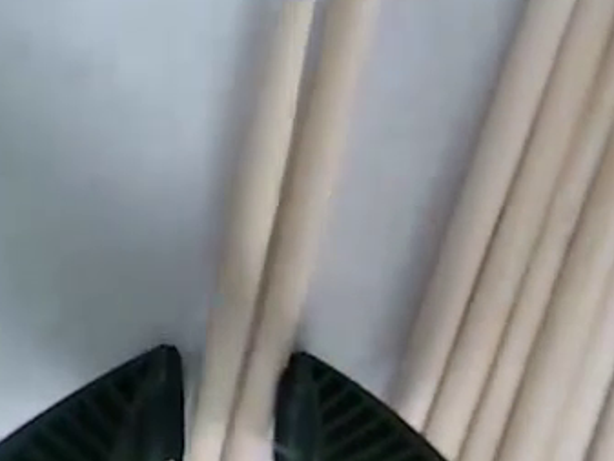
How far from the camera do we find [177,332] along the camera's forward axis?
0.14 meters

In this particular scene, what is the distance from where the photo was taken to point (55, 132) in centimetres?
12.4

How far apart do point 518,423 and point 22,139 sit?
0.10m

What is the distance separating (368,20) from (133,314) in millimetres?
60

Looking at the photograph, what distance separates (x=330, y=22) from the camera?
12.8 cm

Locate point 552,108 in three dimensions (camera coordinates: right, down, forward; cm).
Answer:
(3.9, -2.0, 13.8)

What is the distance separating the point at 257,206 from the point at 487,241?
40 mm

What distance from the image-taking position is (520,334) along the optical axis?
0.15 m

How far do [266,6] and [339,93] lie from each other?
1.7 cm

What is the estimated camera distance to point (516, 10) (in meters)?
0.13

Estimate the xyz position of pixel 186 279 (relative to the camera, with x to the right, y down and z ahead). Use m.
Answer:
(-0.020, 0.008, 0.136)

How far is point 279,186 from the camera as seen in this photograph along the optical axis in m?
0.13

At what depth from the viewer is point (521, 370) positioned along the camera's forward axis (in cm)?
15.0

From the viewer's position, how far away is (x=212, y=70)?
126 mm

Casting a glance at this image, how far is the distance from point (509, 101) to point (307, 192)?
35mm

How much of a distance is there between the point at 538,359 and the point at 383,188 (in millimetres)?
42

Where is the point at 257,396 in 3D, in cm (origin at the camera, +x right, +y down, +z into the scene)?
(-0.8, 2.9, 14.2)

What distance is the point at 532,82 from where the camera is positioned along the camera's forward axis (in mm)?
135
